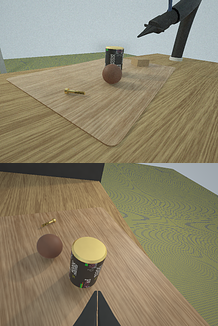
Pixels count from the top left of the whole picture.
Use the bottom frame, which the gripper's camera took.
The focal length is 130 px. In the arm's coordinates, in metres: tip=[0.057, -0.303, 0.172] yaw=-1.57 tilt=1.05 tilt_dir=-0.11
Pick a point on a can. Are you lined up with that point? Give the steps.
Can: at (86, 261)
Spot straight below the gripper: (82, 323)
Offset right in the picture ≈ -0.013 m (measured parallel to the ground, though from here the point appears right of the landing spot)
Offset up in the picture ≈ 0.079 m
Picture right, in the arm's axes = (cos(yaw), sin(yaw)) = (cos(-1.57), sin(-1.57)) = (0.001, -1.000)
Picture up, in the arm's axes = (-sin(yaw), cos(yaw)) = (1.000, 0.001)
Move = offset right × picture right + offset up × picture up = -0.013 × (0.001, -1.000) + 0.079 × (1.000, 0.001) = (0.079, 0.013) m
Target = tip + move = (0.057, -0.303) + (0.079, 0.013) = (0.136, -0.290) m
Length of the move = √(0.079² + 0.013²) = 0.080 m
Lined up (within 0.02 m)? 0.080 ≥ 0.02, so no
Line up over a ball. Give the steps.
Ball: at (49, 246)
Spot straight below the gripper: (82, 323)
Offset right in the picture ≈ -0.101 m
Offset up in the picture ≈ 0.148 m
Picture right, in the arm's axes = (cos(yaw), sin(yaw)) = (cos(-1.57), sin(-1.57)) = (0.001, -1.000)
Picture up, in the arm's axes = (-sin(yaw), cos(yaw)) = (1.000, 0.001)
Move = offset right × picture right + offset up × picture up = -0.101 × (0.001, -1.000) + 0.148 × (1.000, 0.001) = (0.148, 0.101) m
Target = tip + move = (0.057, -0.303) + (0.148, 0.101) = (0.205, -0.202) m
Length of the move = √(0.148² + 0.101²) = 0.179 m
Lined up already (within 0.02 m)? 0.179 ≥ 0.02, so no
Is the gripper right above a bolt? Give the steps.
Bolt: at (49, 222)
Spot straight below the gripper: (82, 323)
Offset right in the picture ≈ -0.144 m
Offset up in the picture ≈ 0.301 m
Picture right, in the arm's axes = (cos(yaw), sin(yaw)) = (cos(-1.57), sin(-1.57)) = (0.001, -1.000)
Picture up, in the arm's axes = (-sin(yaw), cos(yaw)) = (1.000, 0.001)
Move = offset right × picture right + offset up × picture up = -0.144 × (0.001, -1.000) + 0.301 × (1.000, 0.001) = (0.301, 0.144) m
Target = tip + move = (0.057, -0.303) + (0.301, 0.144) = (0.358, -0.159) m
Length of the move = √(0.301² + 0.144²) = 0.334 m
Lined up (within 0.02 m)? 0.334 ≥ 0.02, so no
